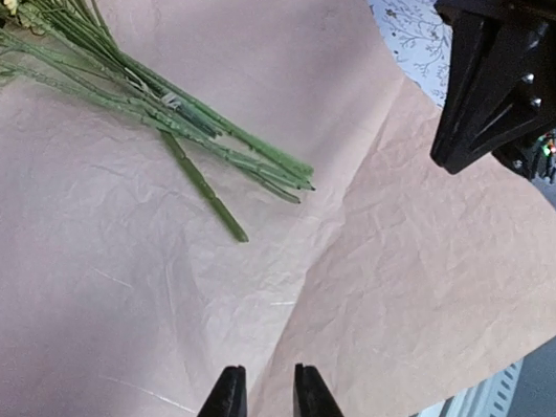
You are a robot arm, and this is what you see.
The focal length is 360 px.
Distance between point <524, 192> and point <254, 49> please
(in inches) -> About 13.9 in
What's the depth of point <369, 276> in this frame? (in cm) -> About 24.8 cm
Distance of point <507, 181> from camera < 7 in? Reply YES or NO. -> NO
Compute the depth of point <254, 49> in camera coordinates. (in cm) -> About 29.5 cm
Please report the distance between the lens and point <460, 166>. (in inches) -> About 6.6 in
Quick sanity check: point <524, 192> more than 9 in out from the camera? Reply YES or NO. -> YES
